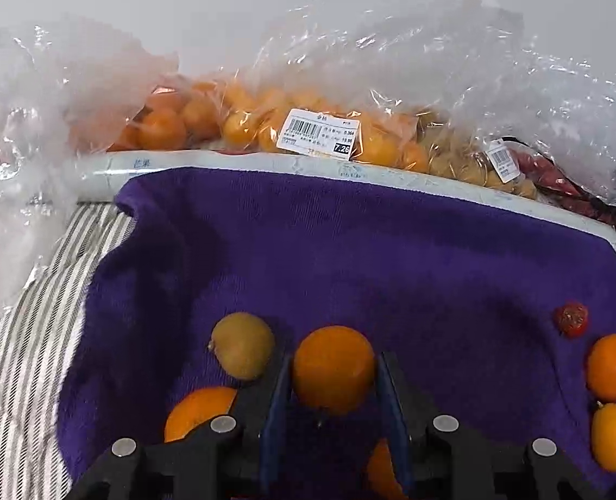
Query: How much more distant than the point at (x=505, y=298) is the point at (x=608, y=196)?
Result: That's about 3.8 cm.
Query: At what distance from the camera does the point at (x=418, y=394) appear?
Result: Looks like 8.6 cm.
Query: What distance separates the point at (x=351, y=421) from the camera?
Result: I'd estimate 12.8 cm.
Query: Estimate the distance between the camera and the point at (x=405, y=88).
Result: I'd say 26.5 cm.
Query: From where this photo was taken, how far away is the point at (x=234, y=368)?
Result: The point at (x=234, y=368) sits about 12.3 cm away.
